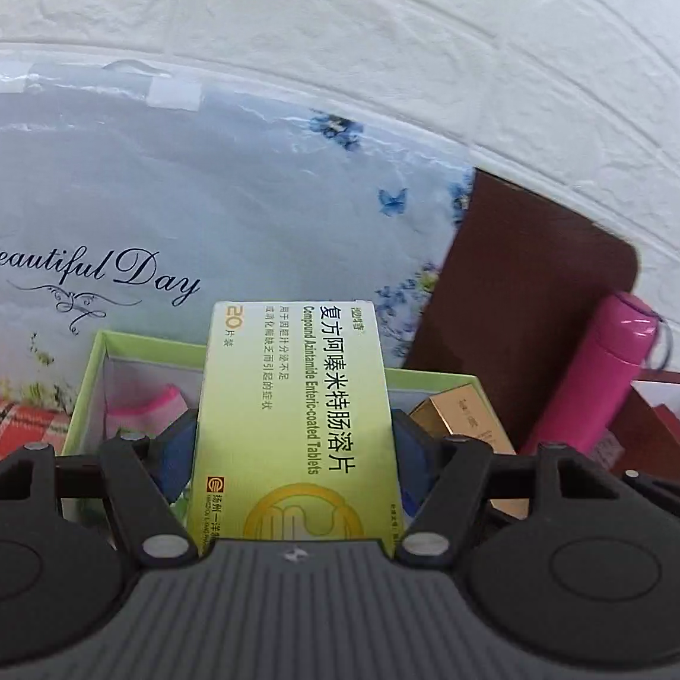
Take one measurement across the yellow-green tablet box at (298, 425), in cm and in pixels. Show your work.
Physical size ≈ 6.2 cm
Opposite edges: (197, 423), (391, 427)
Size in pixels = sqrt((391 - 197)^2 + (427 - 423)^2) = 194 px
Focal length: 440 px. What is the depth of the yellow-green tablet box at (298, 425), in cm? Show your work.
Depth = focal length * physical size / size in pixels = 440 * 6.2 / 194 = 14.1 cm
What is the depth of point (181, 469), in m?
0.12
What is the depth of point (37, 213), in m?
0.24
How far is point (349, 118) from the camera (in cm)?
24.5
